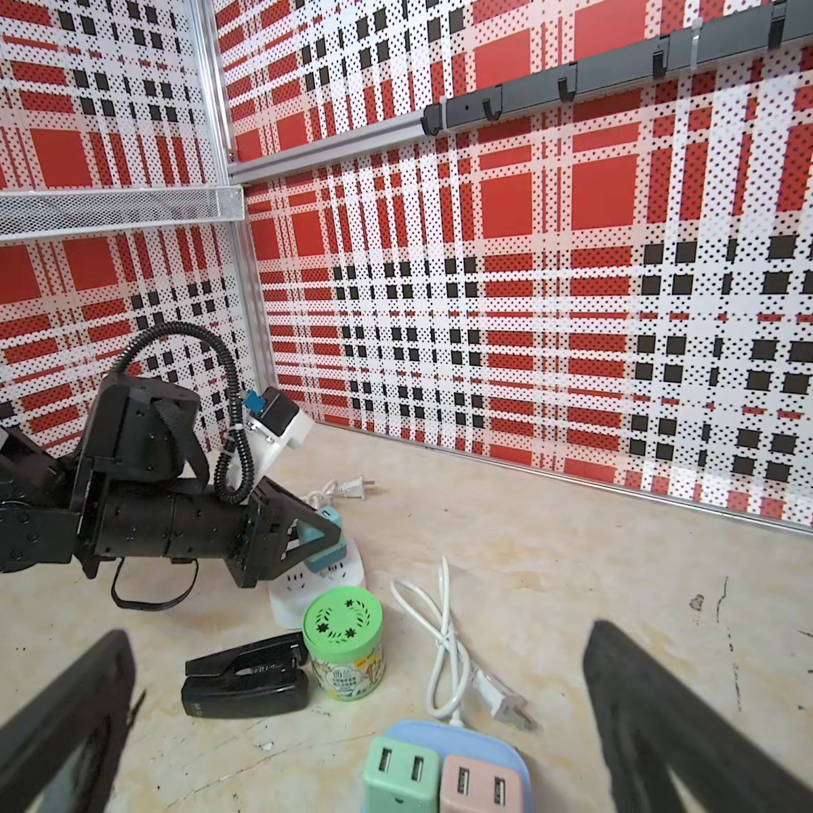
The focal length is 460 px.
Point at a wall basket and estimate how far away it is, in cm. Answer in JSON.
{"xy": [68, 211], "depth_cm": 64.6}
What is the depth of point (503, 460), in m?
0.743
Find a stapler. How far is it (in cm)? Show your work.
Position in the image: (251, 683)
Edge pixels: (181, 697), (303, 669)
Apparent span = √((303 - 181)² + (697 - 669)²) = 125 px
Real span ≈ 9.9 cm
Distance from the camera = focal length · real span / apparent span = 460 · 9.9 / 125 = 36.4 cm
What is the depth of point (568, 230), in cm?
57.2
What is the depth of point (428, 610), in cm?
44.3
